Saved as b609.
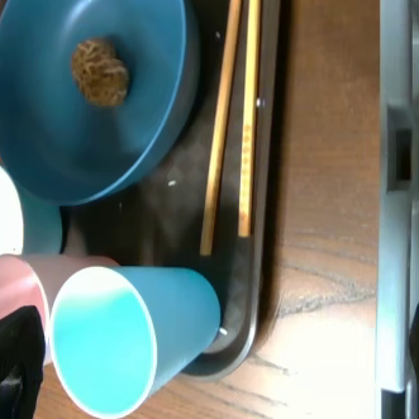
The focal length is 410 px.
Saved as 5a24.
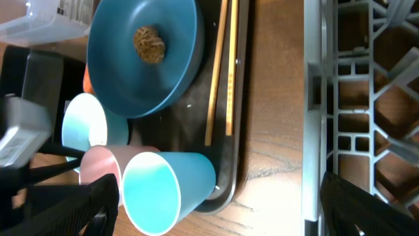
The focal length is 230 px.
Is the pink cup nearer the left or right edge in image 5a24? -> Left.
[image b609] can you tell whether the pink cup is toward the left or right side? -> Left.
